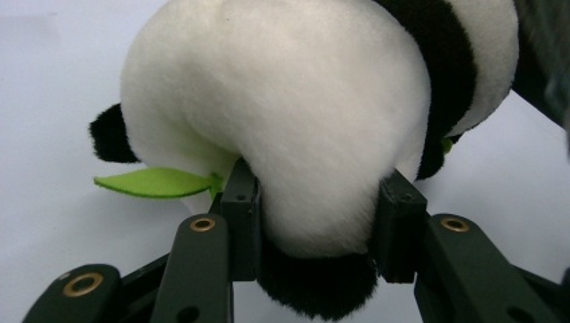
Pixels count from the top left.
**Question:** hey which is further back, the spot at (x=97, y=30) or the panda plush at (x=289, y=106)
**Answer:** The spot at (x=97, y=30)

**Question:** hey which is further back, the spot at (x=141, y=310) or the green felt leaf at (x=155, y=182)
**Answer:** The green felt leaf at (x=155, y=182)

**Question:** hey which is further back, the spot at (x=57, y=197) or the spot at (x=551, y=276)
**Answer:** The spot at (x=551, y=276)

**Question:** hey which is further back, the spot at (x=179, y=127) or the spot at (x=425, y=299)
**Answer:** The spot at (x=179, y=127)

